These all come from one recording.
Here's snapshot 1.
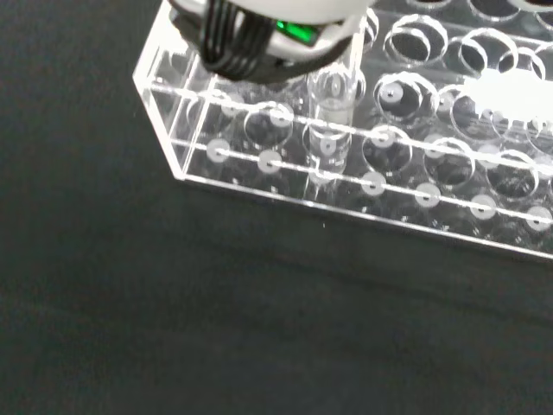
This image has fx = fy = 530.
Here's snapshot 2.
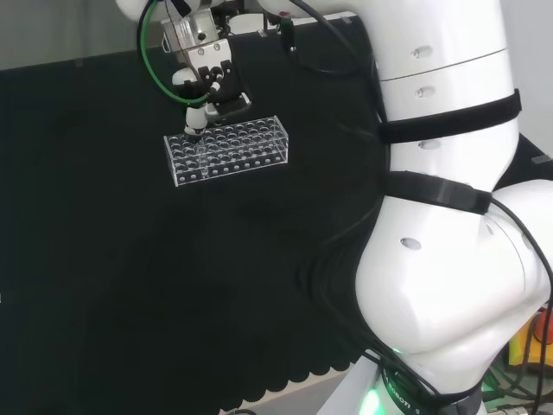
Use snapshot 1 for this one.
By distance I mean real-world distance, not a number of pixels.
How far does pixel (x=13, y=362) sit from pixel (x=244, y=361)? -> roughly 9.1 cm
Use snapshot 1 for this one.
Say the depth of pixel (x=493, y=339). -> Close to 21.5 cm.
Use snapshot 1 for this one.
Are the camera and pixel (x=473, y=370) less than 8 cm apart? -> No
